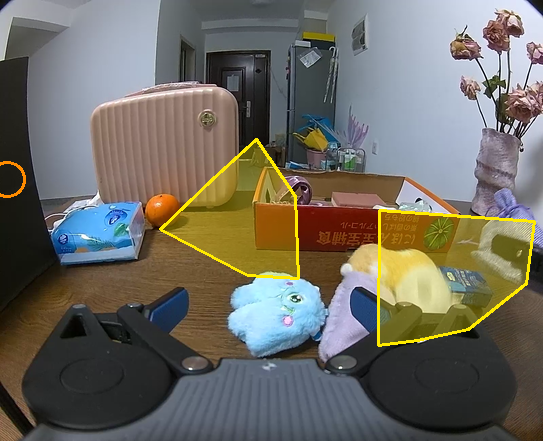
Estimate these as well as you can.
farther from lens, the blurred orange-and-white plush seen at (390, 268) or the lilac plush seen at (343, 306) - the blurred orange-and-white plush
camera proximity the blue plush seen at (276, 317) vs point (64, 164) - the blue plush seen at (276, 317)
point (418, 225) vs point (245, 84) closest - point (418, 225)
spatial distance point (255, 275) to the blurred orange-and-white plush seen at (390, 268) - 6.2 in
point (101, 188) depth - 17.4 in
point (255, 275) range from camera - 12.1 in
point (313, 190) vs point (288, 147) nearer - point (313, 190)
